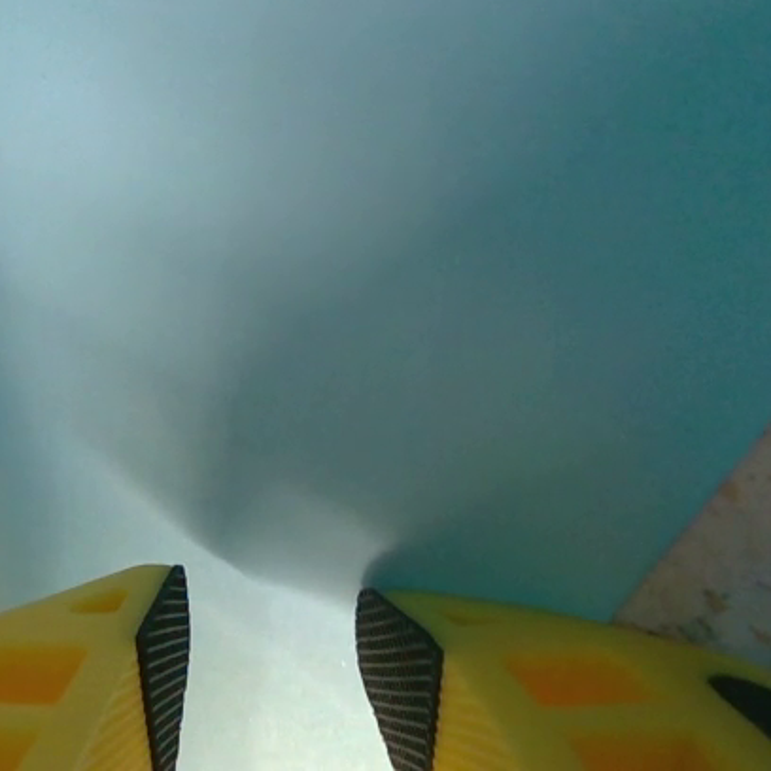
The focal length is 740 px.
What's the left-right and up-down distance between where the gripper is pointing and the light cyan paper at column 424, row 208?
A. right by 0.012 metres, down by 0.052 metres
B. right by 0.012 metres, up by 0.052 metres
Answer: B.
